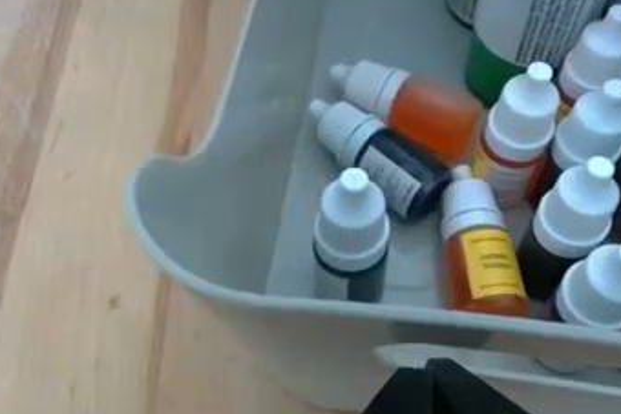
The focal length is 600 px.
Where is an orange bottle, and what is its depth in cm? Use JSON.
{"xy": [428, 112], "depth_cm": 17.7}
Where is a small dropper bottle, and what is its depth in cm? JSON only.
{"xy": [570, 228], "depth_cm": 14.6}
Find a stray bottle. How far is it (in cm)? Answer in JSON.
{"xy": [366, 146], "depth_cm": 17.7}
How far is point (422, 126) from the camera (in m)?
0.178
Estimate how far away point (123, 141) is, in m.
0.190
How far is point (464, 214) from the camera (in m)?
0.165
